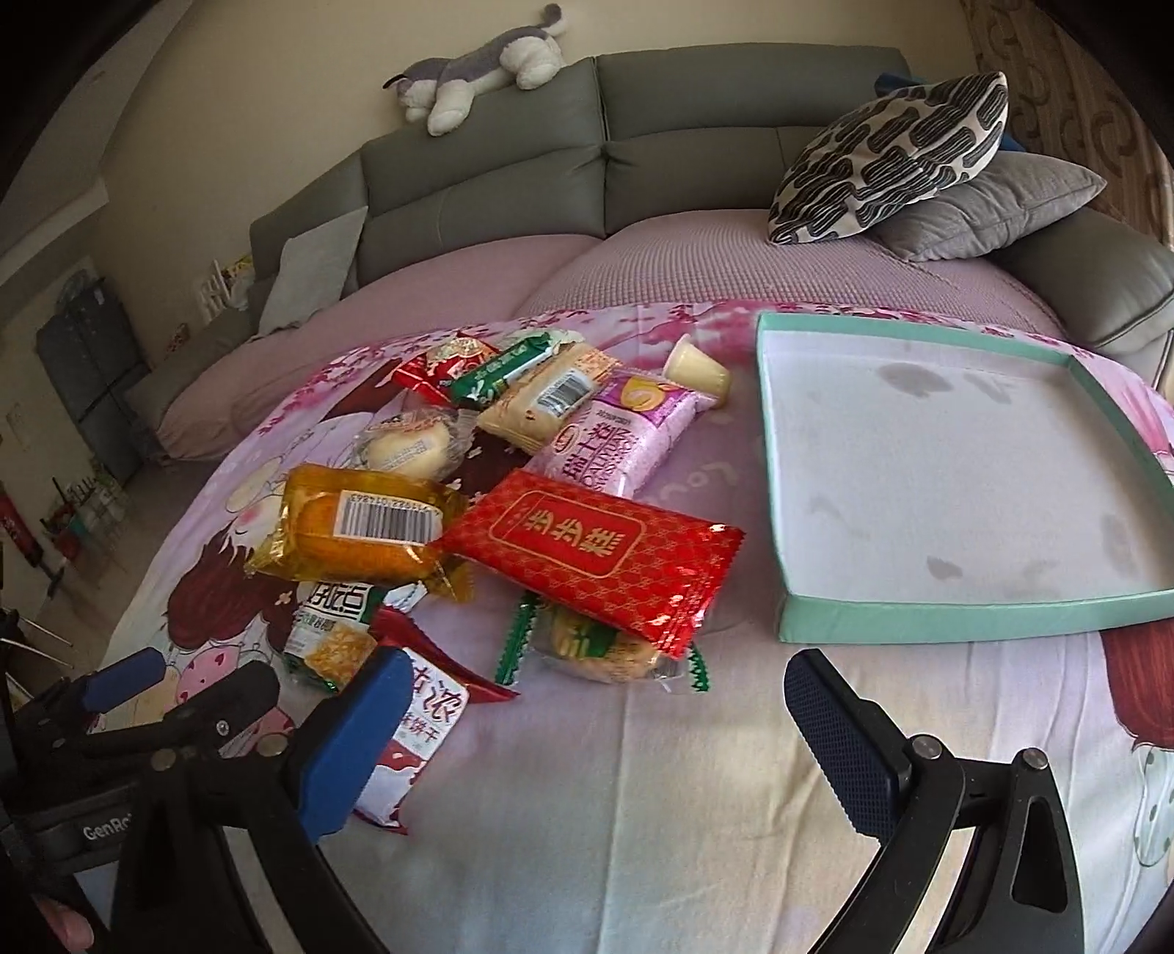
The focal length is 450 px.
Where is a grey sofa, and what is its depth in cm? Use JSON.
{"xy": [660, 183], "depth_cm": 76.4}
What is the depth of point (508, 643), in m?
0.171
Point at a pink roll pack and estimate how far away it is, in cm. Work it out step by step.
Pixel: (624, 432)
Endpoints: (586, 403), (657, 466)
Span in the image = √((657 − 586)² + (466 − 403)²) = 95 px
Real span ≈ 4.9 cm
Distance = focal length × real span ÷ span in the image = 450 × 4.9 ÷ 95 = 23.2 cm
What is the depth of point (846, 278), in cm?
37.4
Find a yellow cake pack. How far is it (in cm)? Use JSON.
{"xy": [359, 528], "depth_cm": 18.2}
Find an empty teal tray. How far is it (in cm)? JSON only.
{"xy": [976, 620], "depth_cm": 11.3}
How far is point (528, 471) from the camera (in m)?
0.213
